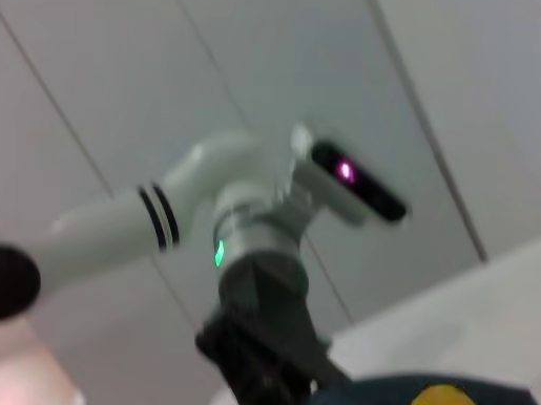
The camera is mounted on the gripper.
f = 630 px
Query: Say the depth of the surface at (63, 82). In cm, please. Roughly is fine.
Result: 148
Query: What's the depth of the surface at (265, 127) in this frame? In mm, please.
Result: 1508
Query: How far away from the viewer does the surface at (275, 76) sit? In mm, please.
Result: 1468
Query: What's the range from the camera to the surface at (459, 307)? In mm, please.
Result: 782
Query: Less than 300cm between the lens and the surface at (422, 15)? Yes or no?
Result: Yes
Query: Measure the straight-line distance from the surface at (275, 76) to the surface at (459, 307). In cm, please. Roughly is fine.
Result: 84
